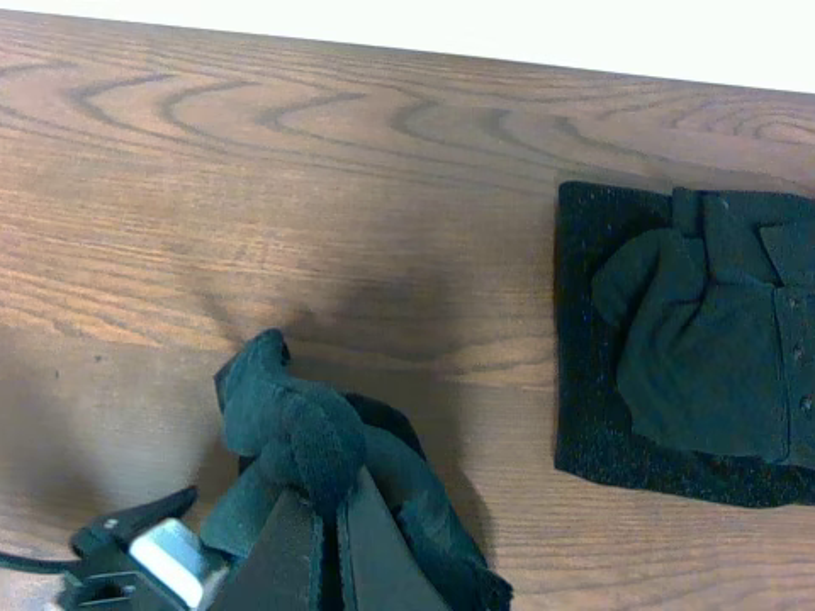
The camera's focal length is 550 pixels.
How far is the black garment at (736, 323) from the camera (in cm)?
45.4
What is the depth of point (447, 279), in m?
0.517
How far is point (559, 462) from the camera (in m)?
0.458
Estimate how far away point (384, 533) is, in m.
0.067
